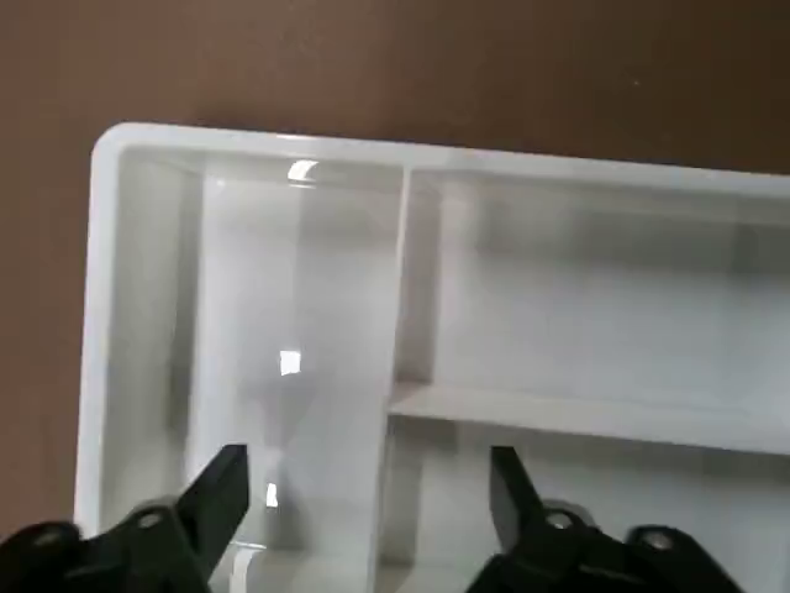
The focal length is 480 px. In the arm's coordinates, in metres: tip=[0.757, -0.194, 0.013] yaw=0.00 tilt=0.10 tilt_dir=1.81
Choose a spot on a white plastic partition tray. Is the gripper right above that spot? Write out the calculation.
White plastic partition tray: pixel (365, 311)
Spot straight below the gripper: (374, 448)
Offset right in the image ≈ -0.002 m
Offset up in the image ≈ 0.048 m
Image right, in the arm's axes = (cos(yaw), sin(yaw)) = (cos(0.00), sin(0.00)) = (1.000, 0.000)
Image up, in the arm's axes = (-sin(yaw), cos(yaw)) = (0.000, 1.000)
Move = offset right × image right + offset up × image up = -0.002 × (1.000, 0.000) + 0.048 × (0.000, 1.000) = (-0.002, 0.048) m
New position = tip + move = (0.757, -0.194) + (-0.002, 0.048) = (0.755, -0.146) m
Length of the move = √((-0.002)² + 0.048²) = 0.048 m
Lined up (within 0.02 m)? 0.048 ≥ 0.02, so no
